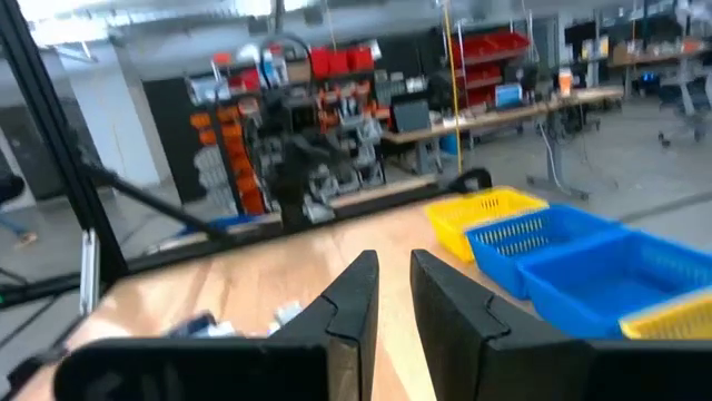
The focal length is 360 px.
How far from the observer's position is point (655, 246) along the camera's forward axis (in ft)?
1.227

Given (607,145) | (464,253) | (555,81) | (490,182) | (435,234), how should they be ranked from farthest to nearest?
(607,145) → (555,81) → (490,182) → (435,234) → (464,253)

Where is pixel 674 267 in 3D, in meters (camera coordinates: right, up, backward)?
(0.316, -0.065, -0.357)

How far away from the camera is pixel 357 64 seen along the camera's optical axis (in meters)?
2.361

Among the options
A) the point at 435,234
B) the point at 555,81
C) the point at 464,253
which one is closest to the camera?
the point at 464,253

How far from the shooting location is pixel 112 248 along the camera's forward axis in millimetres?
680

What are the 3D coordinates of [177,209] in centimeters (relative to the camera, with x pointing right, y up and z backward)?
(-35.6, -1.4, -70.4)

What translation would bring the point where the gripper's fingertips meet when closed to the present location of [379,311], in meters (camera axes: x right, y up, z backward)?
(0.015, -0.115, -0.335)

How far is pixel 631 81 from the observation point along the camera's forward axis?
14.254ft

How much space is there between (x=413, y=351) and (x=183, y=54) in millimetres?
4132

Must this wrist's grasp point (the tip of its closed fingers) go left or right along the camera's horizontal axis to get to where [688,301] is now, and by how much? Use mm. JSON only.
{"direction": "right", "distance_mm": 249}

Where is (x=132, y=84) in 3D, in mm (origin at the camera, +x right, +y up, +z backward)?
(-2339, 1229, -3693)

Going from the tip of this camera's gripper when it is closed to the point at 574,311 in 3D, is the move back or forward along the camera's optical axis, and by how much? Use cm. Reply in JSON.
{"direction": "forward", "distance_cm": 19.8}

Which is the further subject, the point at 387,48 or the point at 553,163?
the point at 387,48

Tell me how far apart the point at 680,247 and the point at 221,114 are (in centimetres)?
258.7

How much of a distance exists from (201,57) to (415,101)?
8.257 feet

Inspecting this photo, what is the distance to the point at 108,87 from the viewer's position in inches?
148.06

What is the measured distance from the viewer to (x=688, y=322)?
27.9 centimetres

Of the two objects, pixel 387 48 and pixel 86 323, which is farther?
pixel 387 48

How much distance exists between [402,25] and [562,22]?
6.955ft

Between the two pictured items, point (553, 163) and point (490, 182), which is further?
point (553, 163)

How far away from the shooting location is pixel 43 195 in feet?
12.626

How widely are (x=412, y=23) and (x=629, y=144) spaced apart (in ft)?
9.045

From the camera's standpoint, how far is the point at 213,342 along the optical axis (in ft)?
0.115

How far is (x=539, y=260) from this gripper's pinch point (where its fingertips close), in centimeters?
32.7

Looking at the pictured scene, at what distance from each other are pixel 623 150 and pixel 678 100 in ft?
2.737

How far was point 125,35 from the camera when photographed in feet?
11.679
